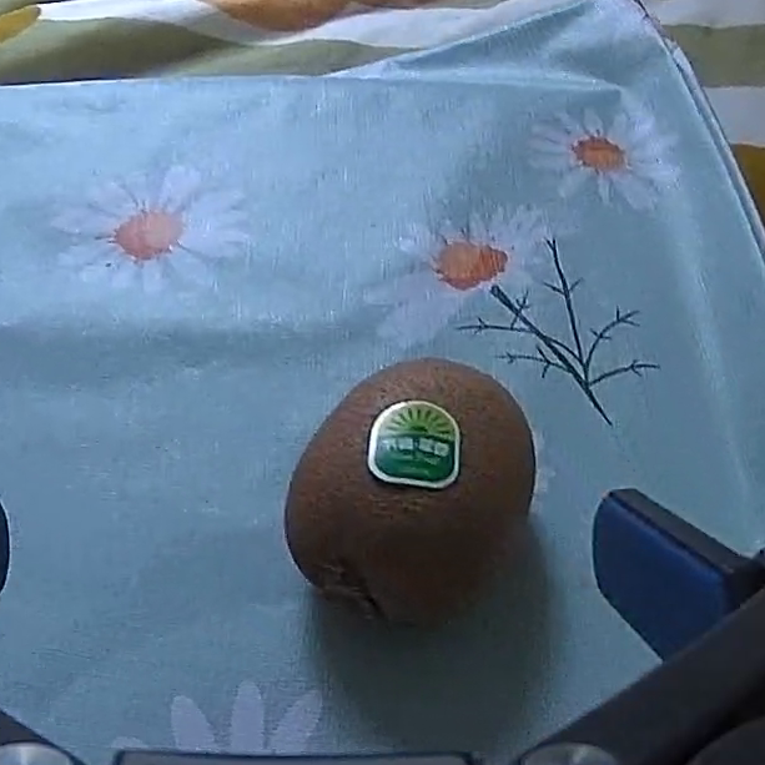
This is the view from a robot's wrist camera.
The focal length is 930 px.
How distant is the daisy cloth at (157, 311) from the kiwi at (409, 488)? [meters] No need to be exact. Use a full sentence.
The Euclidean distance from the kiwi at (409, 488) to the daisy cloth at (157, 311) measures 0.11 meters.
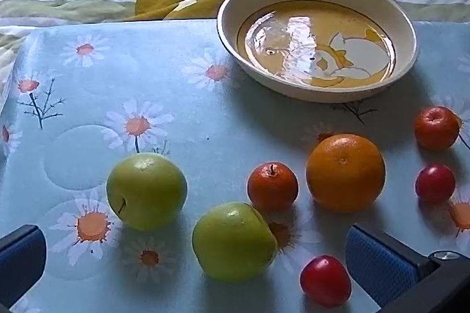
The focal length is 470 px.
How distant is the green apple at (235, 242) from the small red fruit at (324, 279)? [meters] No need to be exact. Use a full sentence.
The Euclidean distance from the small red fruit at (324, 279) to the green apple at (235, 242) measures 0.06 meters.
